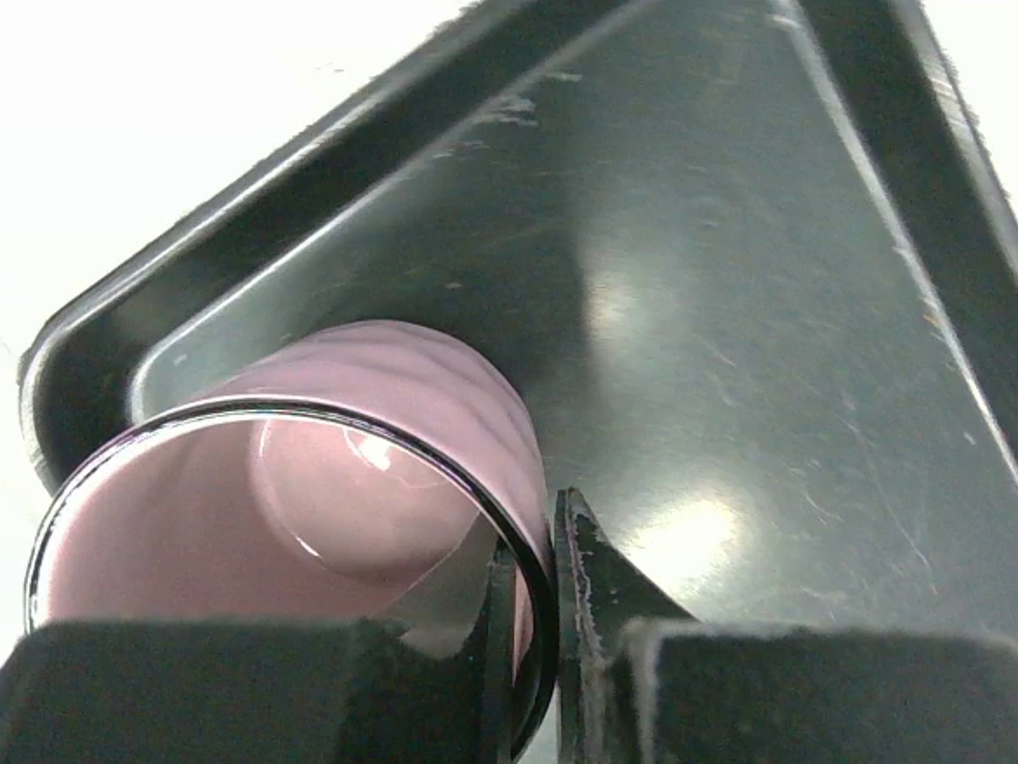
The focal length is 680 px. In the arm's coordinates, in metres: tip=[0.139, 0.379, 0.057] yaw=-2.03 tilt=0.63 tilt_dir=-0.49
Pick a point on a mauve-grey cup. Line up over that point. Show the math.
Mauve-grey cup: pixel (353, 473)
Where the gripper would land: (536, 441)
Offset right in the picture: about -0.049 m
Offset up in the picture: about -0.004 m
Picture right, in the arm's axes = (cos(yaw), sin(yaw)) = (cos(-2.03), sin(-2.03)) = (-0.443, -0.896)
Picture up, in the arm's axes = (-sin(yaw), cos(yaw)) = (0.896, -0.443)
Move = offset right * picture right + offset up * picture up = -0.049 * (-0.443, -0.896) + (-0.004) * (0.896, -0.443) = (0.018, 0.046) m
Goal = tip + move = (0.139, 0.379) + (0.018, 0.046) = (0.157, 0.425) m
Distance to move = sqrt(0.018^2 + 0.046^2) = 0.049 m
Already lined up (within 0.02 m)? 0.049 >= 0.02, so no
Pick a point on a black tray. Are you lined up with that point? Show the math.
Black tray: pixel (761, 341)
Where the gripper would land: (536, 441)
Offset right in the picture: about 0.064 m
Offset up in the picture: about 0.028 m
Picture right, in the arm's axes = (cos(yaw), sin(yaw)) = (cos(-2.03), sin(-2.03)) = (-0.443, -0.896)
Picture up, in the arm's axes = (-sin(yaw), cos(yaw)) = (0.896, -0.443)
Move = offset right * picture right + offset up * picture up = 0.064 * (-0.443, -0.896) + 0.028 * (0.896, -0.443) = (-0.003, -0.070) m
Goal = tip + move = (0.139, 0.379) + (-0.003, -0.070) = (0.136, 0.309) m
Distance to move = sqrt((-0.003)^2 + (-0.070)^2) = 0.070 m
Lined up (within 0.02 m)? 0.070 >= 0.02, so no
